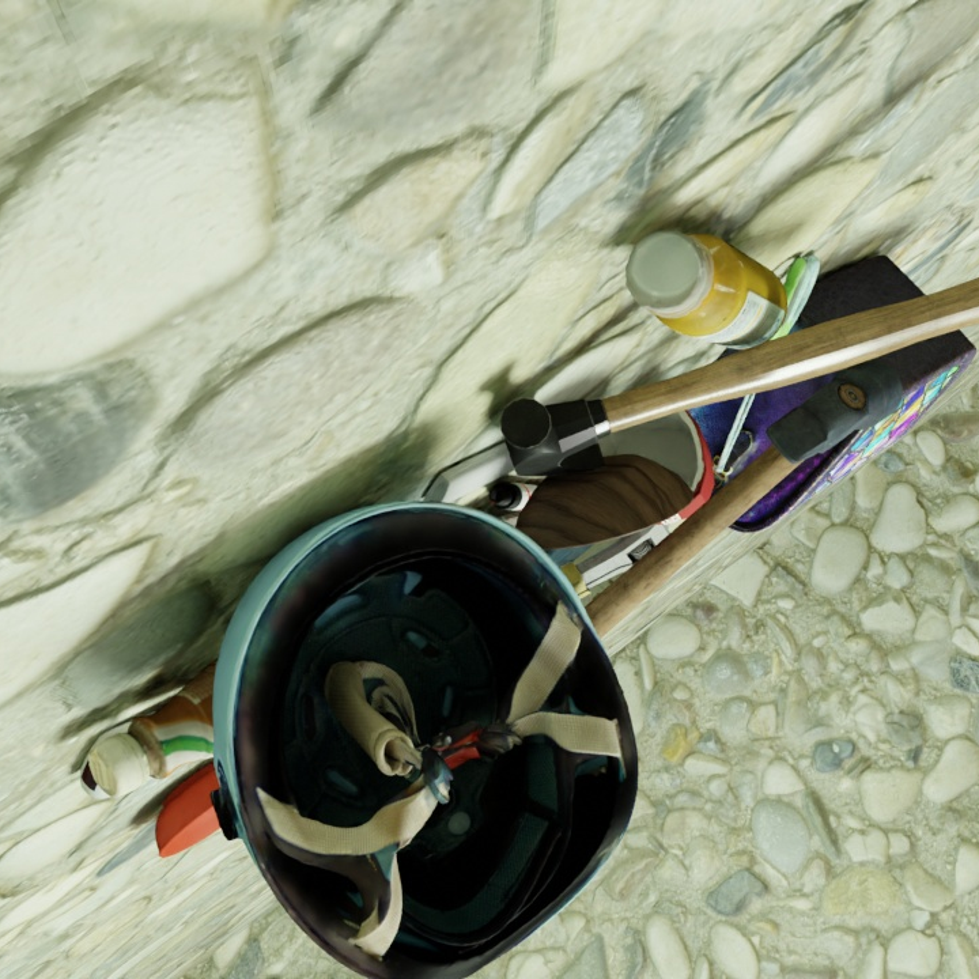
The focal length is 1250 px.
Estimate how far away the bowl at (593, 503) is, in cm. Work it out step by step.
Opposite edges: (520, 530), (679, 475)
True span ≈ 10.8 cm
Span in the image = √((679 - 520)² + (530 - 475)²) = 168 px
Distance = focal length × true span / span in the image = 1250 × 10.8 / 168 = 80.4 cm
